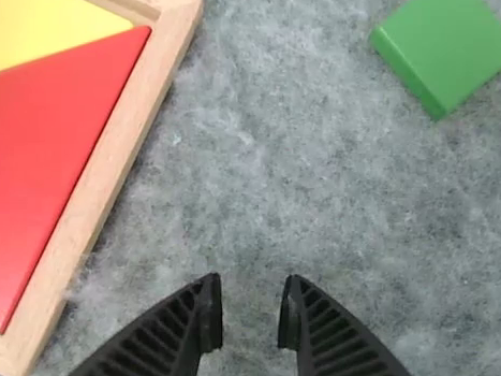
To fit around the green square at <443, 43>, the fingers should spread 37 mm.
